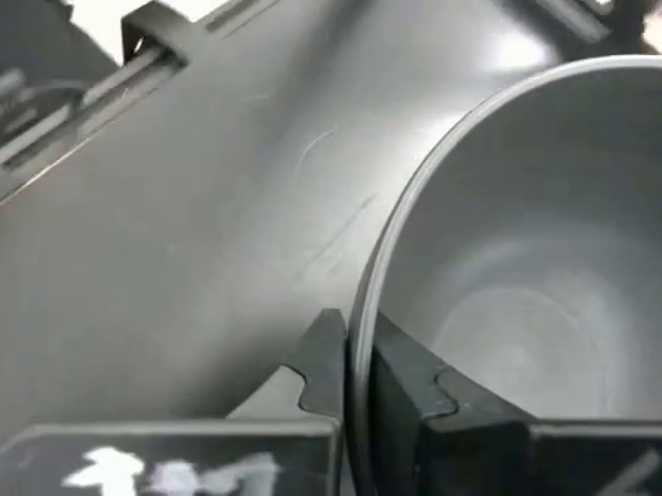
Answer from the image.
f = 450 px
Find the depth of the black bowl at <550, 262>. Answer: 6.0 inches or so.
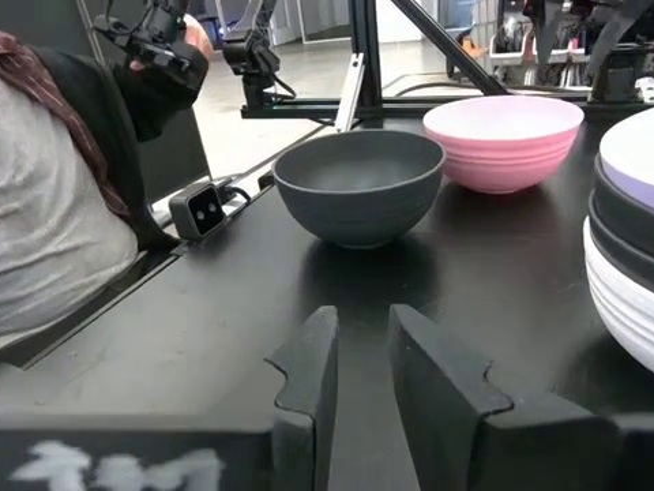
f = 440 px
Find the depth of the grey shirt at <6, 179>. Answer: 18.1 inches or so.
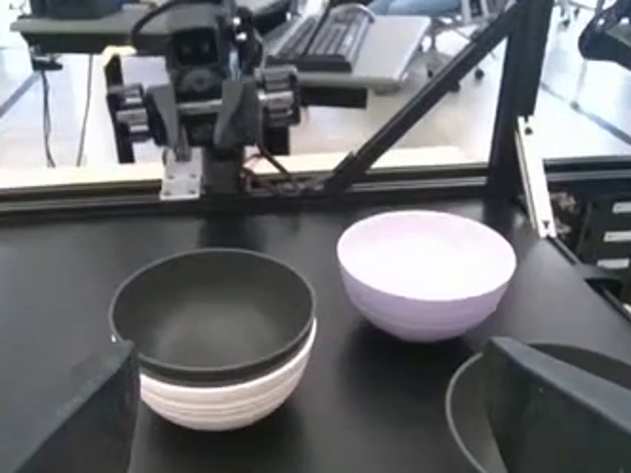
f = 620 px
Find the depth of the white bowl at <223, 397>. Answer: 15.4 inches or so.
